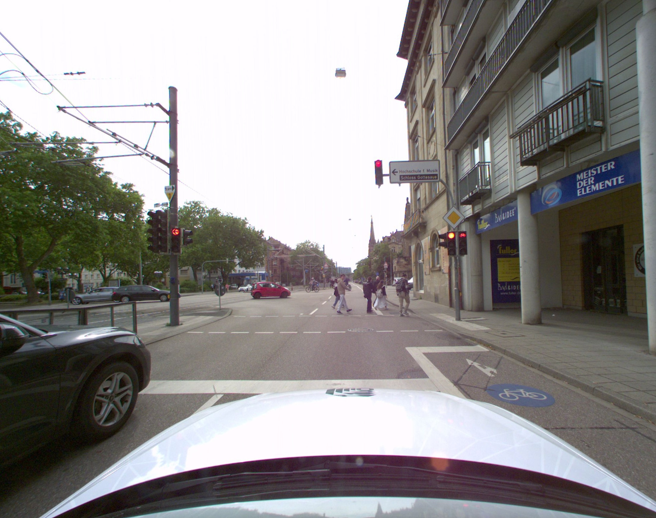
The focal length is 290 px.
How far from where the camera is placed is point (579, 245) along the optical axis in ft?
35.6

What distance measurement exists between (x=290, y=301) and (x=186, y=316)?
9.31 m

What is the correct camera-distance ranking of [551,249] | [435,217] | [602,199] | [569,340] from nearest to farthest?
[569,340] < [602,199] < [551,249] < [435,217]

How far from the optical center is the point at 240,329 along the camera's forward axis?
899 cm

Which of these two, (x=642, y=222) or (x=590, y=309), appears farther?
(x=590, y=309)

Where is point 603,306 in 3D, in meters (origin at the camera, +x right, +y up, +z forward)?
(10.15, -1.72, 10.12)

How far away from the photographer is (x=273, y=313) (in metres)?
13.5

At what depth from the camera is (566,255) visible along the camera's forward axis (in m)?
11.5

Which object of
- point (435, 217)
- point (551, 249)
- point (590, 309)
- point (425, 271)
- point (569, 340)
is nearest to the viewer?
point (569, 340)

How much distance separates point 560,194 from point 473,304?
591cm

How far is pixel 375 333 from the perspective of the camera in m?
7.83

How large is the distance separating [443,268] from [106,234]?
3769 cm

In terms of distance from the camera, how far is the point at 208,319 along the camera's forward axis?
11.5 metres

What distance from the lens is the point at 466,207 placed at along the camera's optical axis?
40.0 feet

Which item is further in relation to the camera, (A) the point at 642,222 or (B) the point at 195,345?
(B) the point at 195,345

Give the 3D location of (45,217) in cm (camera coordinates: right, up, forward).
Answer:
(-2593, 365, 2906)

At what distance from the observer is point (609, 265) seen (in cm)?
981

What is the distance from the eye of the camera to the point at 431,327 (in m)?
8.55

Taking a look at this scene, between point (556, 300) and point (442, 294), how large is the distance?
4.81 meters

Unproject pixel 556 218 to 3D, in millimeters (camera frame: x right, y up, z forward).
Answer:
(9634, 1679, 11906)

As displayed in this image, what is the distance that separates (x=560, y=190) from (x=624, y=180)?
1.46 meters

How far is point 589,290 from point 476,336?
7641 millimetres

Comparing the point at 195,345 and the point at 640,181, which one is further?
the point at 195,345
